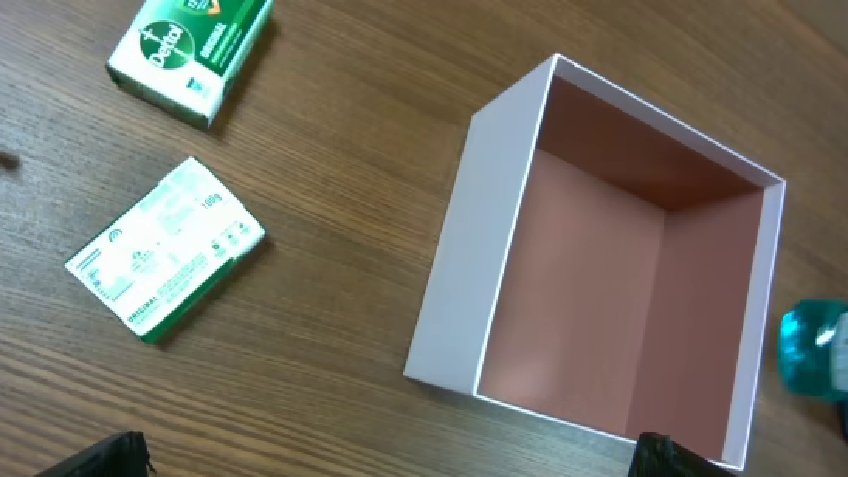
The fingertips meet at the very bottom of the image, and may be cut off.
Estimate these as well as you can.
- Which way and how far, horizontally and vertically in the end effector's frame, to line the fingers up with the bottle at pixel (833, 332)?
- 32.8 cm to the right / 12.5 cm down.
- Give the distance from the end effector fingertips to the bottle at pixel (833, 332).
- 42.8 cm.
